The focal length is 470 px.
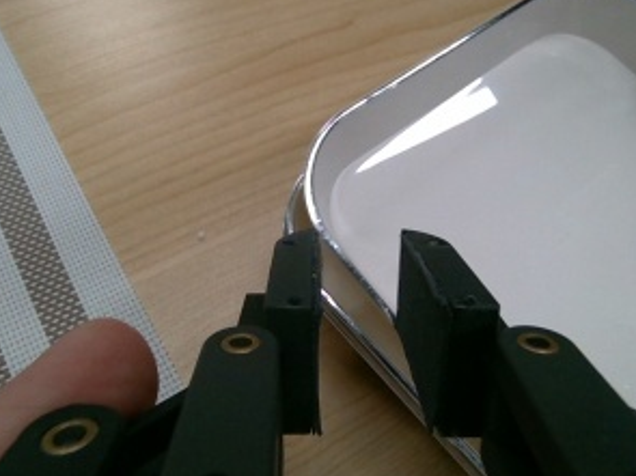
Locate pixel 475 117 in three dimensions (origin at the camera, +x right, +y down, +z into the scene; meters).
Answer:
(0.061, -0.047, 0.181)

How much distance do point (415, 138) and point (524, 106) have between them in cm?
4.7

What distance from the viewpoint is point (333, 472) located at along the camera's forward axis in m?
0.125

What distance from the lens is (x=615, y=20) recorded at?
0.179 metres

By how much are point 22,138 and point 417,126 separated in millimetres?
141

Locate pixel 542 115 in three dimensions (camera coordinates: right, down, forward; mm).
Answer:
(87, -48, 182)

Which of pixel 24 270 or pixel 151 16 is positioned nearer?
pixel 24 270

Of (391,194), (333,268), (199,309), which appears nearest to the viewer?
(333,268)

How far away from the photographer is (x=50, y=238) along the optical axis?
145 mm

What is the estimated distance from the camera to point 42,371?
0.214 ft

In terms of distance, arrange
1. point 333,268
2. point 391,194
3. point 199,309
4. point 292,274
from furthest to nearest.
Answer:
point 391,194 → point 199,309 → point 333,268 → point 292,274

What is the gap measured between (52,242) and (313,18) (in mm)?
150

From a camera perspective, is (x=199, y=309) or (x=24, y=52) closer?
(x=199, y=309)

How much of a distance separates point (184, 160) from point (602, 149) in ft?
0.515

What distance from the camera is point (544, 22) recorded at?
184mm

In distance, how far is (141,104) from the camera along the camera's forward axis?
17.7 centimetres

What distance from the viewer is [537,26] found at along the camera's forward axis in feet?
0.604

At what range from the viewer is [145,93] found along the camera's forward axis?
180 millimetres

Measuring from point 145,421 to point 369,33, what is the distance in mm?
202

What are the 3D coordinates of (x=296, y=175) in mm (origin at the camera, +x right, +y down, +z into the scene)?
(-8, -23, 172)

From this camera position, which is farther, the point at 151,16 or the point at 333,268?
the point at 151,16

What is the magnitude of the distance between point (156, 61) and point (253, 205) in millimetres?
78

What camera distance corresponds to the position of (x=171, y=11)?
0.673 ft
